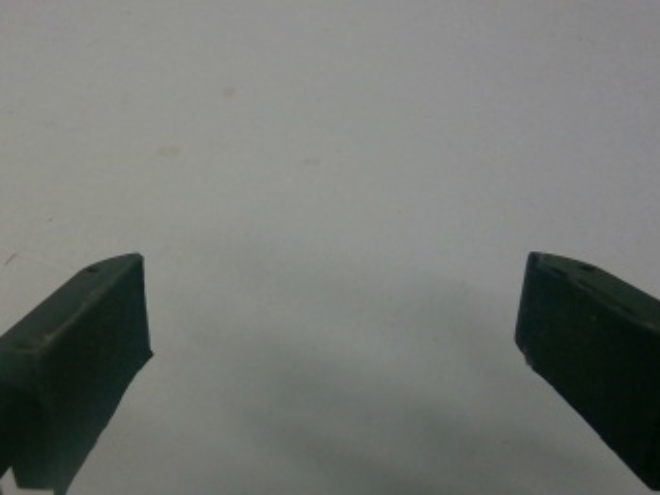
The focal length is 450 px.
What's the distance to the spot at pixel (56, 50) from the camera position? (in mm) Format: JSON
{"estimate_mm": 235}
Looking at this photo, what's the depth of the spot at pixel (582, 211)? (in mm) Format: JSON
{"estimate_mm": 171}
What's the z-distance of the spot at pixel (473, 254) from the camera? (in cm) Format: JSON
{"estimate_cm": 15.9}
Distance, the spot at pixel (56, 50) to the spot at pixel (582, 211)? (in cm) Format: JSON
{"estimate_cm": 27.0}
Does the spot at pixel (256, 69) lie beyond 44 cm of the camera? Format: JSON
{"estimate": false}
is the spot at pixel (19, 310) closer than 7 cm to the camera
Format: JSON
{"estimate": false}
